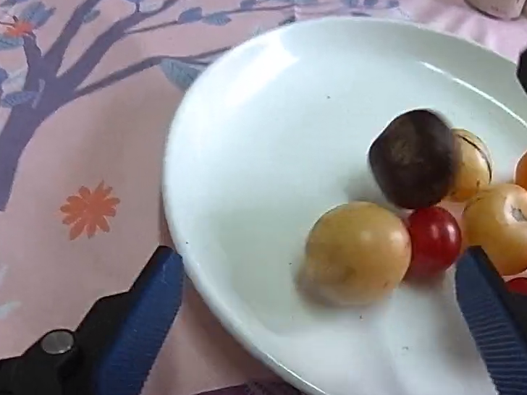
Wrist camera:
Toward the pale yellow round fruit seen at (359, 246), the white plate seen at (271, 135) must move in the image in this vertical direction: down.
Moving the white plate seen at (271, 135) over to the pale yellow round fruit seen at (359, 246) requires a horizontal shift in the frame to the right.
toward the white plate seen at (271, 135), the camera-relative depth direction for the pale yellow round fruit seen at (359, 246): farther
